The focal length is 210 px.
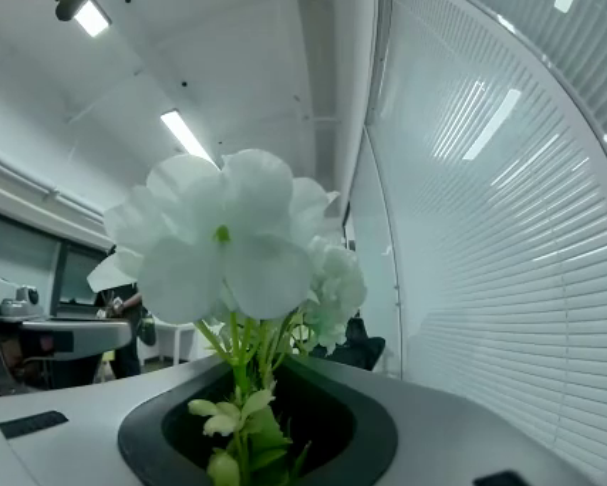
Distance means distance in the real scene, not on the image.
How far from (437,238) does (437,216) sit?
8.3cm

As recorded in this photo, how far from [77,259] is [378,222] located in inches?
142.28

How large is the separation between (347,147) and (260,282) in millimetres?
2560

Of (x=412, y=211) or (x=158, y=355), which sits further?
(x=158, y=355)

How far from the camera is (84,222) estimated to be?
1.953 metres

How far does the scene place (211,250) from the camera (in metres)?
0.074

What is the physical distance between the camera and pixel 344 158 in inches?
103.06

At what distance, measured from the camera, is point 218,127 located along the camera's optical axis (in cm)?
266.1

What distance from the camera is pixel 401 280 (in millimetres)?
1185

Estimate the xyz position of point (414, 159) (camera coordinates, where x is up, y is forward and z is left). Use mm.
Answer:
(380, 941, -524)

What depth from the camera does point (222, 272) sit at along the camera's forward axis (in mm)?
74

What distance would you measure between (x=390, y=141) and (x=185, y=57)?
7.339 ft

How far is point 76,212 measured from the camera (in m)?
1.796

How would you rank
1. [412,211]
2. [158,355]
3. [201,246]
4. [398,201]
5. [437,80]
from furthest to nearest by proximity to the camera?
[158,355], [398,201], [412,211], [437,80], [201,246]

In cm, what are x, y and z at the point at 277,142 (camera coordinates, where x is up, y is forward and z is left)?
(157.3, 316.9, 36.4)

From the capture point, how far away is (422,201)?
35.86 inches

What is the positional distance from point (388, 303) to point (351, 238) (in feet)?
7.227

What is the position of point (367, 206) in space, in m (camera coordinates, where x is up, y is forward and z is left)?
(0.308, 1.838, -0.552)

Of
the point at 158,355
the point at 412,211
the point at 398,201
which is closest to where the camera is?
the point at 412,211

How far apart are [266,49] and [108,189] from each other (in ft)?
9.203

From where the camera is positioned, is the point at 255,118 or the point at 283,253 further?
the point at 255,118

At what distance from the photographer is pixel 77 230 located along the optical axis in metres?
1.865

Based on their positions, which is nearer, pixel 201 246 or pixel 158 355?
pixel 201 246
